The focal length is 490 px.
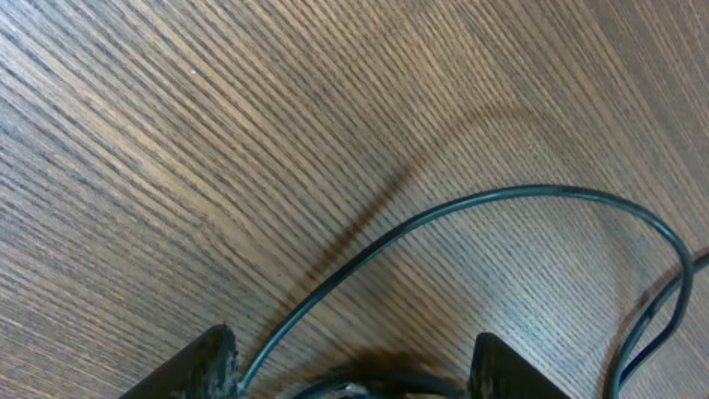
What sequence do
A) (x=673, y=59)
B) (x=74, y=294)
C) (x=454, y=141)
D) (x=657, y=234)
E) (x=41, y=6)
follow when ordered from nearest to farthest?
(x=41, y=6) → (x=74, y=294) → (x=454, y=141) → (x=673, y=59) → (x=657, y=234)

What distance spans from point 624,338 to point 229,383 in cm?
19.0

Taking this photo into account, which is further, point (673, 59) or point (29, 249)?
point (673, 59)

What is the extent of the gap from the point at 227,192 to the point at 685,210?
0.615 ft

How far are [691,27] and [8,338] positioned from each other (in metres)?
0.238

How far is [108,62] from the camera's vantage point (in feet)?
0.373

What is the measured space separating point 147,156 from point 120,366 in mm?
62

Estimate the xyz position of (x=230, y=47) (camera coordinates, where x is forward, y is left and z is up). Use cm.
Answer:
(12.2, 3.1, 3.8)

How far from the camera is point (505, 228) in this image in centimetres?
17.1

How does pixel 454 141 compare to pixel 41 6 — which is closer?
pixel 41 6

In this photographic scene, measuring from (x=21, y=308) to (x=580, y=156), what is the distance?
0.178 meters

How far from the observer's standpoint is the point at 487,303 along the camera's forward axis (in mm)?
180

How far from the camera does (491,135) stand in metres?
0.157

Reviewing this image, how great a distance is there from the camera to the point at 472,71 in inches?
5.79

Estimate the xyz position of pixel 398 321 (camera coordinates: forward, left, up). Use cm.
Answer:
(16.8, -1.5, -4.2)

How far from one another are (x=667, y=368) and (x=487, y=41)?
0.633 ft

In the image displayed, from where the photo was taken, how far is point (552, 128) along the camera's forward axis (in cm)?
16.5

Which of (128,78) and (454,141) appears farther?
(454,141)

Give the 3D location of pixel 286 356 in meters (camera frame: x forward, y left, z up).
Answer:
(0.157, 0.022, -0.050)

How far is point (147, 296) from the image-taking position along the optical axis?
0.444ft

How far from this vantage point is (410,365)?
0.579ft

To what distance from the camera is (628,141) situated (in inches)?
7.04

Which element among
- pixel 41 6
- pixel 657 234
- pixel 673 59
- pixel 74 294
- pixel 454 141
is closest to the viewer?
pixel 41 6
